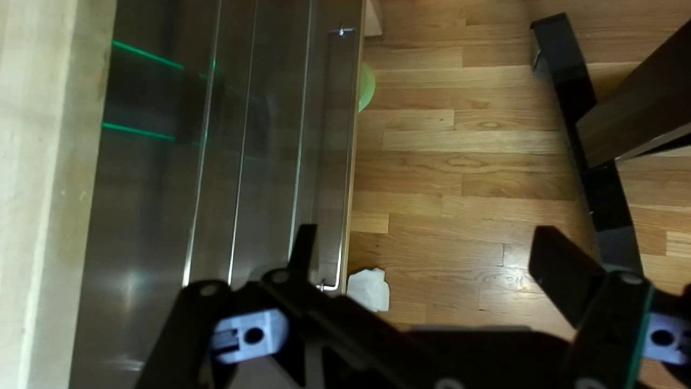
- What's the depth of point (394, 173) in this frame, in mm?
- About 1086 mm.
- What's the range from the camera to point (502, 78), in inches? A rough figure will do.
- About 41 in.
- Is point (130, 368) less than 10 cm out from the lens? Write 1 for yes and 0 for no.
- 0
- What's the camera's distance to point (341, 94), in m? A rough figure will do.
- About 0.75 m.
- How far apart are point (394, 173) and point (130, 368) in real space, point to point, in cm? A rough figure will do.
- About 88 cm.
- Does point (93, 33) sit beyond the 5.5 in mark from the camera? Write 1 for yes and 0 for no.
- 1
